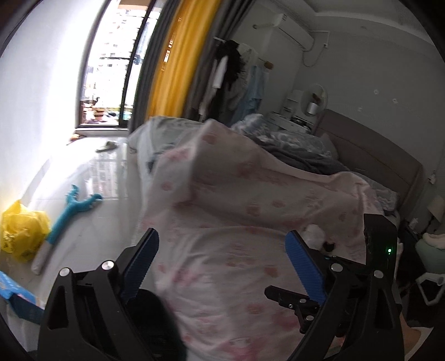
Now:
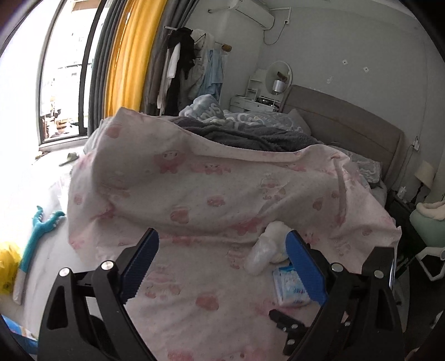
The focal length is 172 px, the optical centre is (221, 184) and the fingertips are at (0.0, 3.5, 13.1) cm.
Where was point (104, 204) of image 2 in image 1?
[188, 194]
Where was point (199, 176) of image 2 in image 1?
[266, 184]
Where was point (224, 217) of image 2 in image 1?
[282, 215]
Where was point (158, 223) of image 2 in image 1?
[233, 215]
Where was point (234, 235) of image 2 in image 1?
[284, 230]
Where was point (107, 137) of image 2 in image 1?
[204, 142]
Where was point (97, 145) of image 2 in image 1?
[192, 145]
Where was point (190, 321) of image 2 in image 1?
[261, 283]
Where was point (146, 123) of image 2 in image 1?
[233, 137]
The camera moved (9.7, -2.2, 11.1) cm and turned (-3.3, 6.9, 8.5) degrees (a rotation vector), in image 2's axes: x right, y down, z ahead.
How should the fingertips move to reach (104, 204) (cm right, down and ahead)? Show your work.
Same point in image 1: (188, 194)
Lens distortion: too large to triangulate
Depth ~ 24.6 cm
Right of the camera ~ -20.4 cm
Down from the camera ~ 3.5 cm
Offset = (right, down, depth) - fingertips = (-20.4, 3.5, 24.6) - (0.0, 3.5, 13.1) = (-20.4, 0.0, 11.5) cm
Is that point where the fingertips would close? no
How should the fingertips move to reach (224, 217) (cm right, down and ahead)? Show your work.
Same point in image 1: (282, 215)
Lens distortion: too large to triangulate
Depth ~ 27.7 cm
Right of the camera ~ 0.4 cm
Down from the camera ~ 5.5 cm
Offset = (right, down, depth) - fingertips = (0.4, 5.5, 27.7) - (0.0, 3.5, 13.1) = (0.4, 2.0, 14.6) cm
Is that point where the fingertips would close? no
